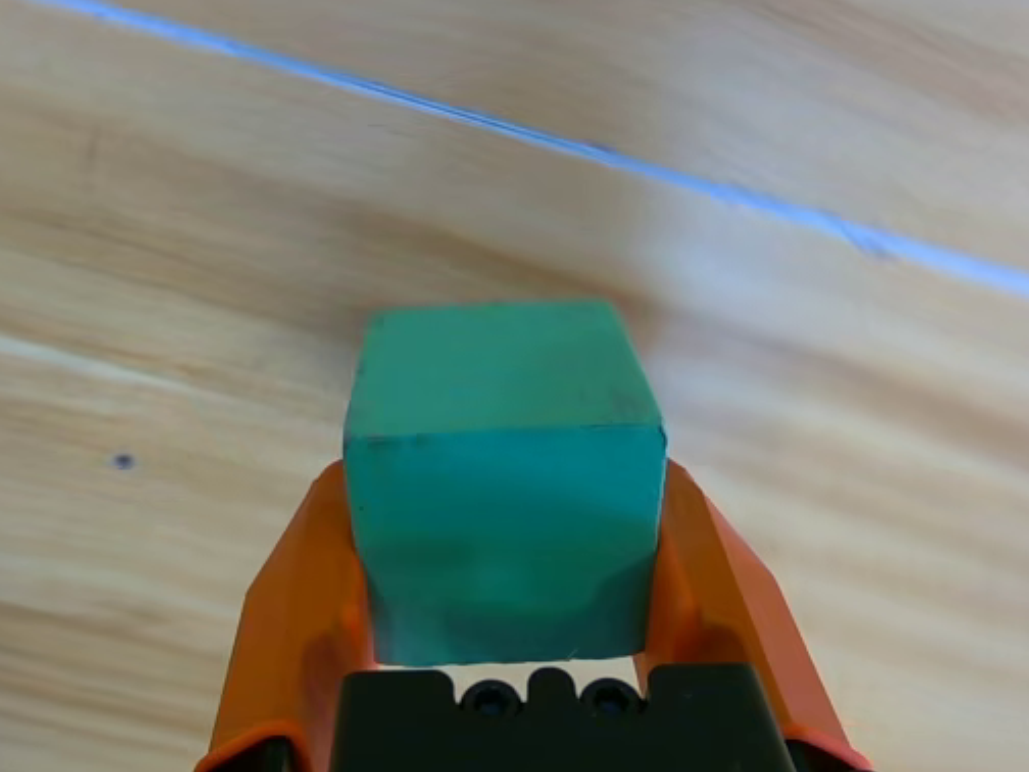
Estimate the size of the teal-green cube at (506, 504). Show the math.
Real size ≈ 5.5 cm
Edge pixels: (498, 305), (514, 661)
Apparent size = sqrt((514 - 498)^2 + (661 - 305)^2) = 356 px
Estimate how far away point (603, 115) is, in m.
0.132
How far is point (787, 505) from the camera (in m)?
0.171
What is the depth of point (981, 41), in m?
0.123
